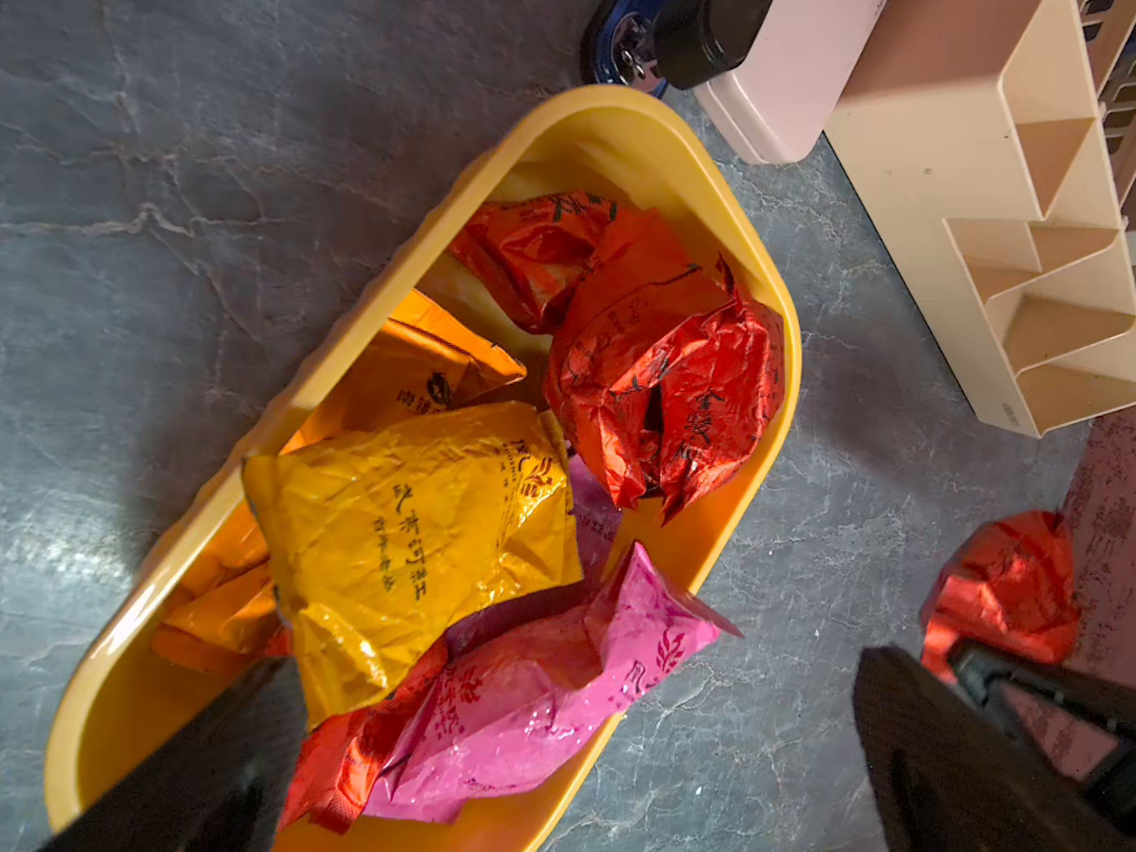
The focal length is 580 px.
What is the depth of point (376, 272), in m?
0.207
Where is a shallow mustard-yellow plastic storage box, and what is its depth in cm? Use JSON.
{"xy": [606, 142], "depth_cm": 19.9}
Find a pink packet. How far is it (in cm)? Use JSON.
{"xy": [520, 702], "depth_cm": 17.4}
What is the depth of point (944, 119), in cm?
26.0
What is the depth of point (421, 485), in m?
0.149
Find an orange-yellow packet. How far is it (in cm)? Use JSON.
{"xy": [416, 521], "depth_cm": 14.6}
